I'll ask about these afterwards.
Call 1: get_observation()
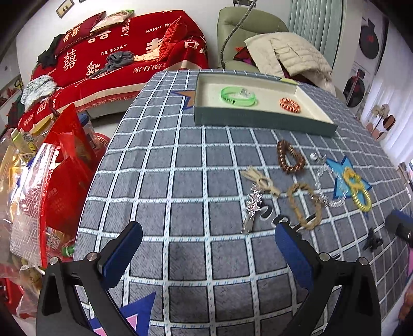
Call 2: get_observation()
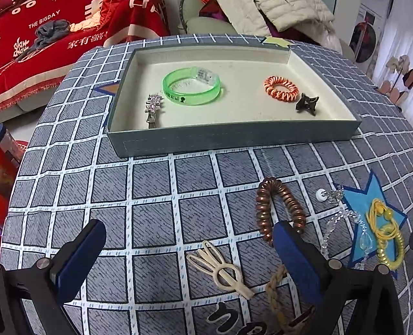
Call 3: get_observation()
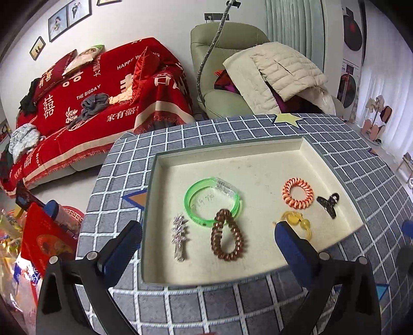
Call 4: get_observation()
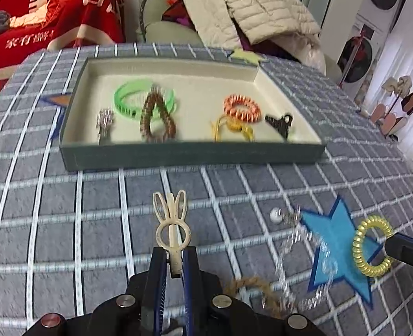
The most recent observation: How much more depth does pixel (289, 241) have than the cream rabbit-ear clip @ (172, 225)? 2.7 inches
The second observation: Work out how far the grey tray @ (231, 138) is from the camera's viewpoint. 7.3 inches
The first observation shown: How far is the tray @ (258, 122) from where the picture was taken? 9.6 inches
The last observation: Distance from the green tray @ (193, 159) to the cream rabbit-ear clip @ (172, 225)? 4.2 inches
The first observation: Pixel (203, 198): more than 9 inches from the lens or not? Nope
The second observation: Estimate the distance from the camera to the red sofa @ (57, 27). 30.3 inches
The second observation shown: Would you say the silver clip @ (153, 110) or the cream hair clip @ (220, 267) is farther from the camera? The silver clip
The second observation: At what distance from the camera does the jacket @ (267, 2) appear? 20.5 inches
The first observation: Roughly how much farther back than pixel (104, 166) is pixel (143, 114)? 3.2 inches
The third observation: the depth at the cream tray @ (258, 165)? 10.7 inches
